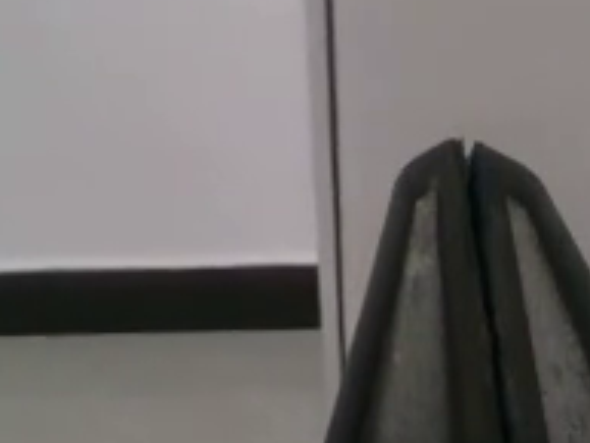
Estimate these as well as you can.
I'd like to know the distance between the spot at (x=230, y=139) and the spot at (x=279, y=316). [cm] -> 16.6
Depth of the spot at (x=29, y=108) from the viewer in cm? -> 74.0
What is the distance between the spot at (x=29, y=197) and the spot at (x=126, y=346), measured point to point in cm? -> 15.0
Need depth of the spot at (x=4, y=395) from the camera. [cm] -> 81.7
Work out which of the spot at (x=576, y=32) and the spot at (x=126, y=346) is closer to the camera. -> spot at (x=576, y=32)
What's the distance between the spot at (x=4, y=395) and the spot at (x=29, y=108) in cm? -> 23.5
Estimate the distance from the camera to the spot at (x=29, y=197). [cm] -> 78.7
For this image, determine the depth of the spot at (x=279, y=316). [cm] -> 83.3
